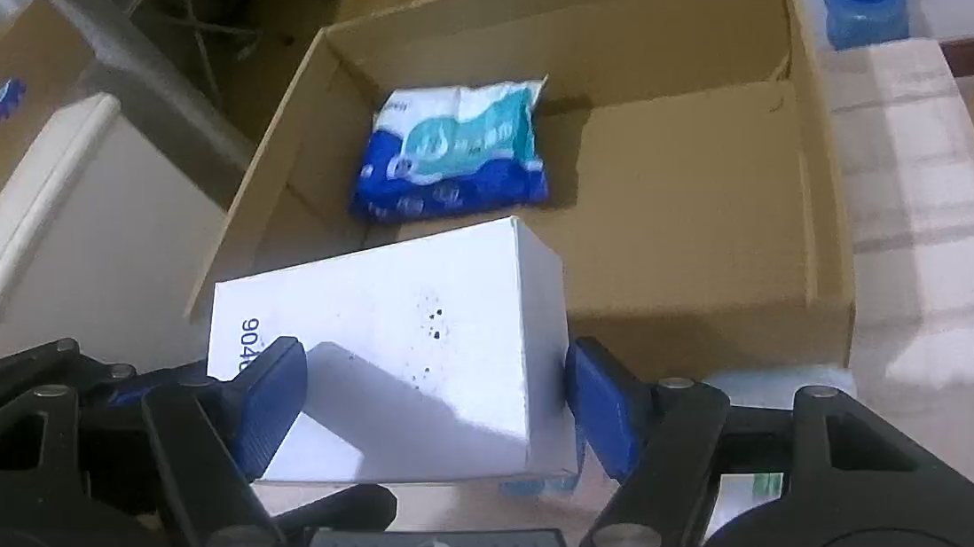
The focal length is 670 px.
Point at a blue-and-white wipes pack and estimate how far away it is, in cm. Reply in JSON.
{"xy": [442, 150], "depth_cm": 41.0}
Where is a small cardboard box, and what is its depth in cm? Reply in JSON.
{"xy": [437, 341], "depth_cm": 12.3}
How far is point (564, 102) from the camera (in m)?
0.423
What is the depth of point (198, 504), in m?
0.061
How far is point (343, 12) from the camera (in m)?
1.706
